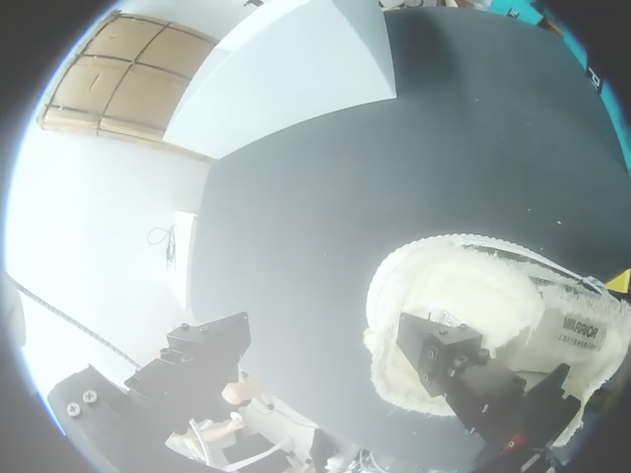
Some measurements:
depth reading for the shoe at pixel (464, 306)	0.128 m.
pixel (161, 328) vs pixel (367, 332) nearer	Pixel (367, 332).
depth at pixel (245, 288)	0.293 m.
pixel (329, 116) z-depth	0.231 m.
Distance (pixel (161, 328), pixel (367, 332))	1.425 m.
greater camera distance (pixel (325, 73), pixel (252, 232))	Pixel (252, 232).
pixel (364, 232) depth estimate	0.193 m.
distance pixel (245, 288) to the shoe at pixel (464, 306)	0.279 m.
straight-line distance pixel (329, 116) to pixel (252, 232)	0.191 m.
